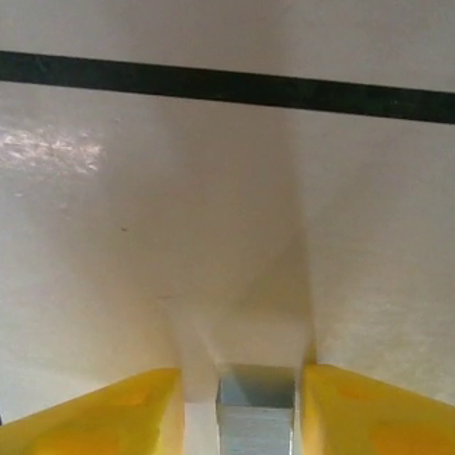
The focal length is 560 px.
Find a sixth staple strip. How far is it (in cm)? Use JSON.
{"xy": [255, 452], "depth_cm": 9.4}
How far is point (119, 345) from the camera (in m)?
0.09
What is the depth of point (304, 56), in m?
0.06
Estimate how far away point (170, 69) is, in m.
0.07
